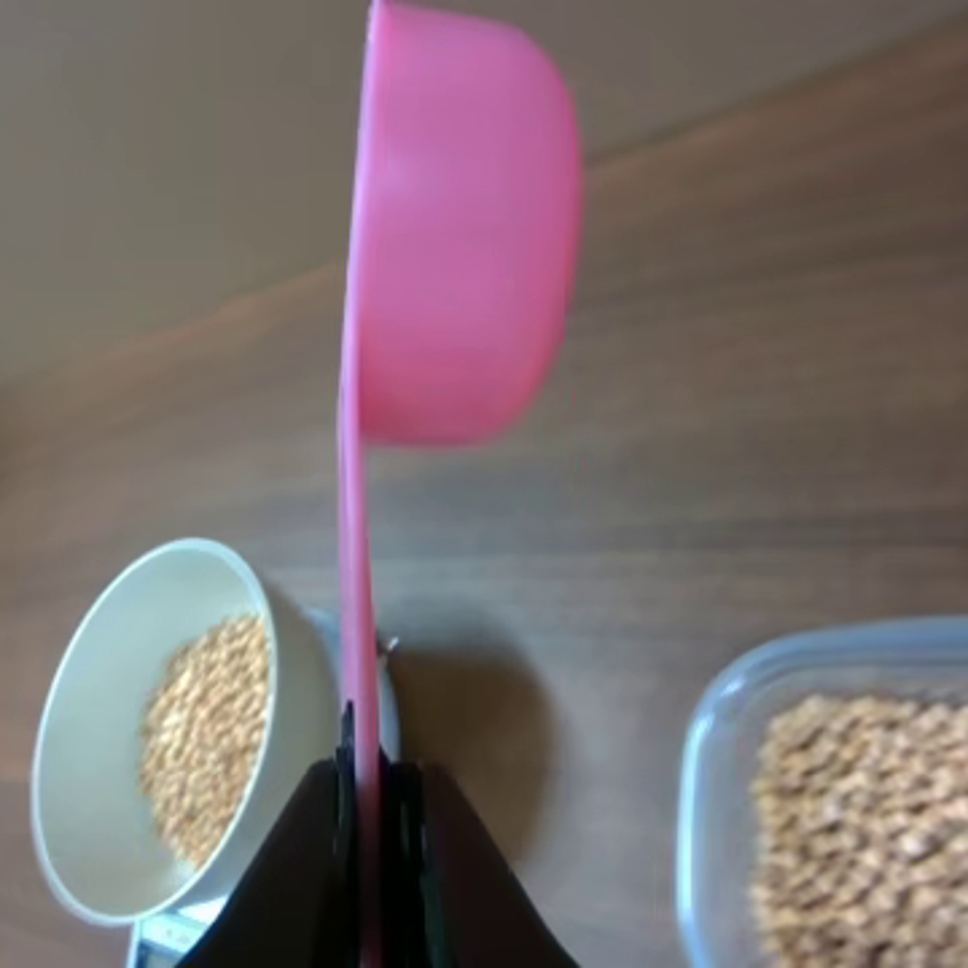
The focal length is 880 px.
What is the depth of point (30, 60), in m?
0.48
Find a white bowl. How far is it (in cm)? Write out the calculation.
Location: (119, 877)
Edges: (54, 893), (277, 590)
Apparent size = √((277 − 54)² + (893 − 590)²) = 376 px
Real size ≈ 16.9 cm
Depth = focal length × real size / apparent size = 880 × 16.9 / 376 = 39.6 cm
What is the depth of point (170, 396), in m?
0.69
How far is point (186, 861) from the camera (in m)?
0.41
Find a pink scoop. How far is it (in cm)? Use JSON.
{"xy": [466, 211], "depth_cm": 10.0}
